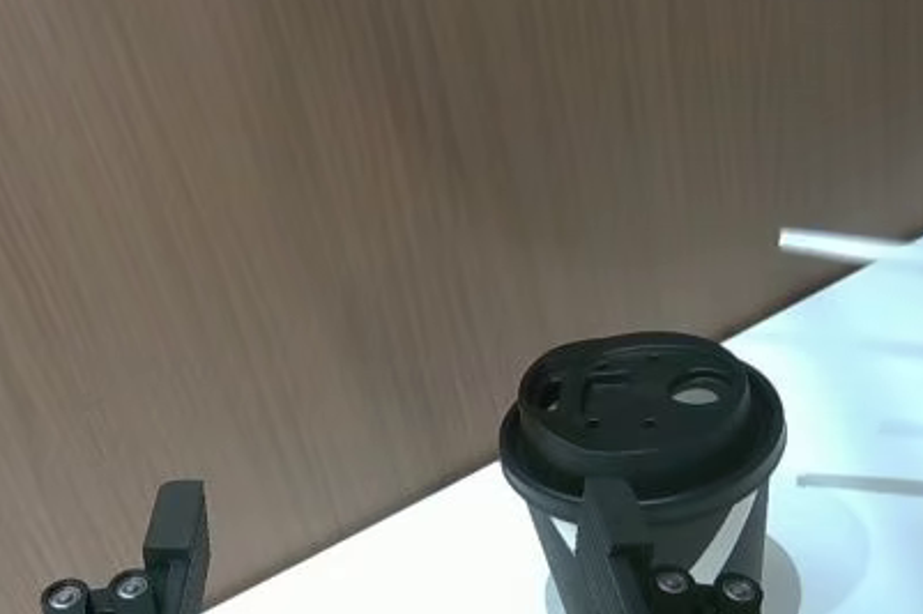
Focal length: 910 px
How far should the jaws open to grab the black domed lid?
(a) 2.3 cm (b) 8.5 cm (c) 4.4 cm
b
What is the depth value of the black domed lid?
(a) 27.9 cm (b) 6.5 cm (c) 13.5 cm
a
